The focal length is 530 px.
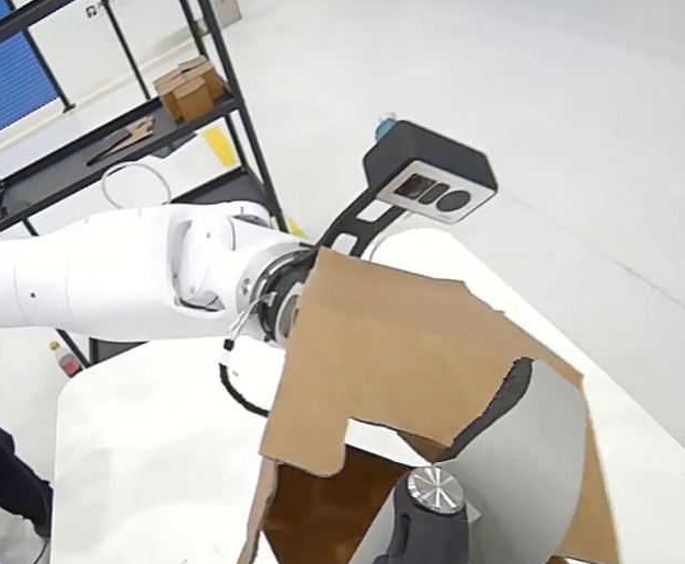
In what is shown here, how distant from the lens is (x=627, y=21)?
2581mm

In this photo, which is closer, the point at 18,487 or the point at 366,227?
the point at 366,227

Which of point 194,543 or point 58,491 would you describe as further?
point 58,491

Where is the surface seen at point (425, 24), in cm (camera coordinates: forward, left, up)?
(318.7, -40.2, 136.9)

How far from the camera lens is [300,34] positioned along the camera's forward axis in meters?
3.70

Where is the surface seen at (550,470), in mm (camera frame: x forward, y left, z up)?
(94, -32, -30)

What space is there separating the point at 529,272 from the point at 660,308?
30.8 centimetres

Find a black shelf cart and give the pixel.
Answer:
(117, 99)

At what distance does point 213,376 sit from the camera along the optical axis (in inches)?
26.39

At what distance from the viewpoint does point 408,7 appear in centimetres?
347.5

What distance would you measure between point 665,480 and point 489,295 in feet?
0.84

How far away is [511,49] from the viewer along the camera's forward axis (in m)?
2.67

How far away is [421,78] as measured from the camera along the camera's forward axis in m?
2.71

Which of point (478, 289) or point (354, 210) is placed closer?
point (354, 210)

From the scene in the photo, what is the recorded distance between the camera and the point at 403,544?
7.9 centimetres

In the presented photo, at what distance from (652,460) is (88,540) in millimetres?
543

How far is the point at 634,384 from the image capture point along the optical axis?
1.33 m

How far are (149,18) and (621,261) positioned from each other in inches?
134.03
